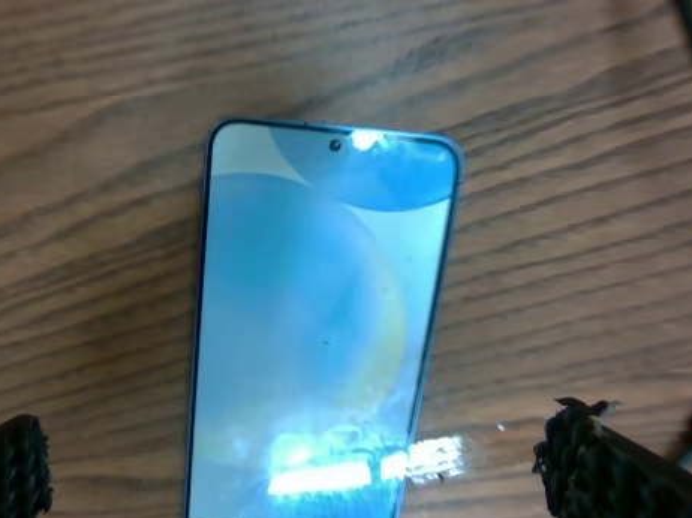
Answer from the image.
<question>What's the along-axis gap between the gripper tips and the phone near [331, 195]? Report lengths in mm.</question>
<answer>69 millimetres</answer>
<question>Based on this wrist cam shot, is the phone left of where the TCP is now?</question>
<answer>No</answer>
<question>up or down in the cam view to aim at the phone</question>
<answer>Up</answer>
